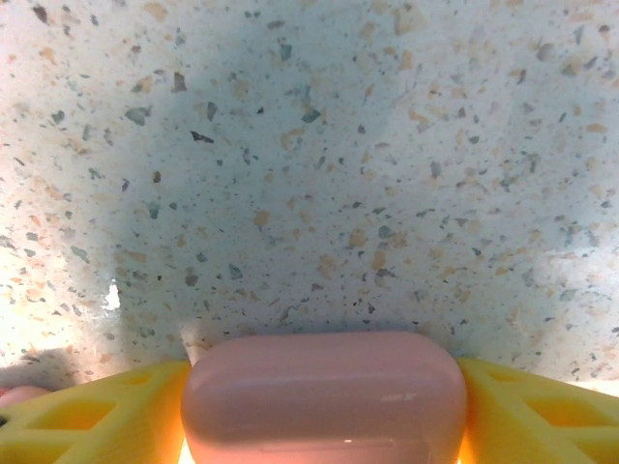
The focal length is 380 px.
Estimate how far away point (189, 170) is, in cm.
7.3
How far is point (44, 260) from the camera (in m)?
0.080
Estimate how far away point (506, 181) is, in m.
0.075
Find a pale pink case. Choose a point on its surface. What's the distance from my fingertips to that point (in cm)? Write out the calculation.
Where the fingertips would meet: pixel (316, 376), depth ≈ 9.3 cm
Pale pink case: pixel (379, 396), depth ≈ 7.0 cm
Ahead = object depth - fingertip depth = 7.0 - 9.3 = -2.3 cm
Right of the fingertips ≈ 1.1 cm
Down from the fingertips ≈ -0.5 cm
Total distance = sqrt(ahead^2 + right^2 + down^2) = sqrt((-2.3)^2 + 1.1^2 + (-0.5)^2) = 2.6 cm
